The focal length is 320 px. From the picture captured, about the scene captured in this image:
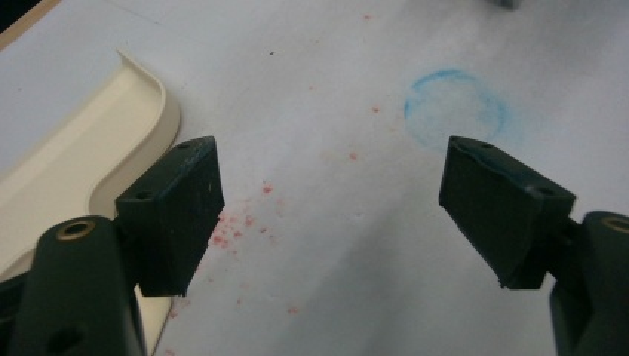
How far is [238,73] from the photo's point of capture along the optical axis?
0.207 metres

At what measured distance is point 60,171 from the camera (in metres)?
0.208

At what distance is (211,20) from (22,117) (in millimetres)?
165

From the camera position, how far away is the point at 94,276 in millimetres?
60

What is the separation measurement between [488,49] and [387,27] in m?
0.058

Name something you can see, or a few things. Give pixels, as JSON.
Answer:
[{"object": "faint blue ring", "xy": [457, 111]}]

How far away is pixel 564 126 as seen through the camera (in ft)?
0.455

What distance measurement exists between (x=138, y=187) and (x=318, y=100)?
120 mm

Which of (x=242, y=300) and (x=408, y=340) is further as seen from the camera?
(x=242, y=300)

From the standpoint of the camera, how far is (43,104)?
249mm

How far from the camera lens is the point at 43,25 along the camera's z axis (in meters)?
0.310

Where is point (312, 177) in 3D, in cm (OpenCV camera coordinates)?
(-0.1, -0.1, 15.9)

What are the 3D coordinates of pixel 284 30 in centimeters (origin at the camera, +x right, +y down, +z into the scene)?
(-2.0, -9.9, 21.4)

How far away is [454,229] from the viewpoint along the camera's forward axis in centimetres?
13.1

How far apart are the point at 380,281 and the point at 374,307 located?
0.034 feet

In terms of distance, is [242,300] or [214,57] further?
[214,57]

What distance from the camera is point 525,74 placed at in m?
0.154

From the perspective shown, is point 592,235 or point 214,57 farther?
point 214,57
